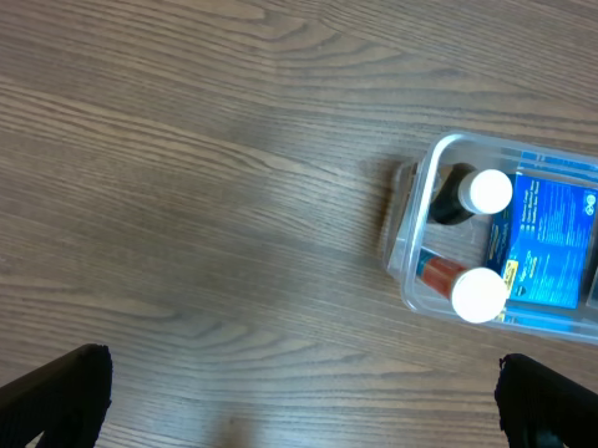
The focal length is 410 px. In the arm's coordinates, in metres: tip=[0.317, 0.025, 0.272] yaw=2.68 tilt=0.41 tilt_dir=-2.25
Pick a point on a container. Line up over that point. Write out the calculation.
Container: at (408, 237)
Going straight down, the gripper lands at: (273, 246)
Gap right in the image ≈ 0.092 m
Gap up in the image ≈ 0.017 m
Image right, in the arm's axes = (cos(yaw), sin(yaw)) = (cos(2.68), sin(2.68)) = (-0.895, 0.445)
Image up, in the arm's axes = (-sin(yaw), cos(yaw)) = (-0.445, -0.895)
Move = gap right * image right + gap up * image up = 0.092 * (-0.895, 0.445) + 0.017 * (-0.445, -0.895) = (-0.090, 0.026) m
Target = tip + move = (0.317, 0.025) + (-0.090, 0.026) = (0.227, 0.051) m
Distance to move = sqrt((-0.090)^2 + 0.026^2) = 0.094 m
Already lined up (within 0.02 m)? 0.094 >= 0.02, so no
